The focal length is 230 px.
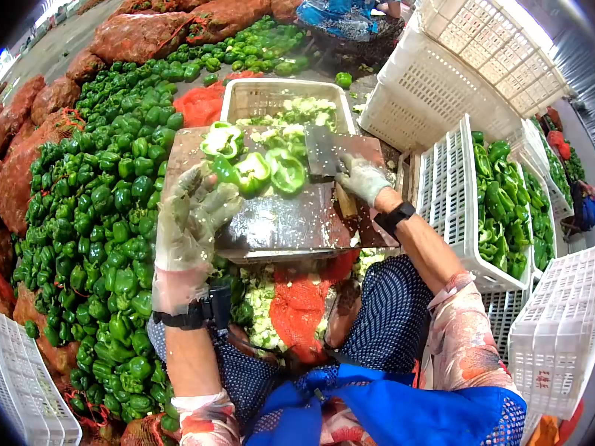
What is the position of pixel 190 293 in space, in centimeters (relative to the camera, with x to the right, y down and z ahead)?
(-12.9, 8.4, 24.5)

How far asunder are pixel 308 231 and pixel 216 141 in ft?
0.889

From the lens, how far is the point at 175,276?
228mm

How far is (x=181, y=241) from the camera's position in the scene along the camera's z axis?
0.228m

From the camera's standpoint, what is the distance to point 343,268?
71.9 centimetres

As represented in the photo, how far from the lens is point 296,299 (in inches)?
24.54

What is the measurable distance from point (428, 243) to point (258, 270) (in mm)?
523

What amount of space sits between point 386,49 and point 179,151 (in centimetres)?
133.6

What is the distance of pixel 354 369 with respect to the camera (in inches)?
13.48

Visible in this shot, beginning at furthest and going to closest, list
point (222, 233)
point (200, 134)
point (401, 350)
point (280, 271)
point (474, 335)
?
point (280, 271) → point (200, 134) → point (222, 233) → point (401, 350) → point (474, 335)

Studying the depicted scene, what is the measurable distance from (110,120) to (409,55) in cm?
125.5

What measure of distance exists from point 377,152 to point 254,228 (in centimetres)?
36.8

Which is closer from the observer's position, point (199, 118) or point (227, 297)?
point (227, 297)

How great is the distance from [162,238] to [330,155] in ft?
1.305

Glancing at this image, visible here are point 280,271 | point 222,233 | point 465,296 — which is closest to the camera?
point 465,296

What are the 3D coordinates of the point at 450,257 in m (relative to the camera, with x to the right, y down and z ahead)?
(0.223, 0.049, 0.276)

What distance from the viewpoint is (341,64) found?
117.4 cm

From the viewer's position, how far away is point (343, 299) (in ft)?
2.295

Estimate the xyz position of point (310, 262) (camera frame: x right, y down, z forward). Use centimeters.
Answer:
(4.0, 12.3, 70.5)

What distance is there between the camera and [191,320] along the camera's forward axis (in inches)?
9.59

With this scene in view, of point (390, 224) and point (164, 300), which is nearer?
point (164, 300)

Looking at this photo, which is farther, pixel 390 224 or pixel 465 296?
pixel 390 224

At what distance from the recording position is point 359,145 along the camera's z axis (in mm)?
549
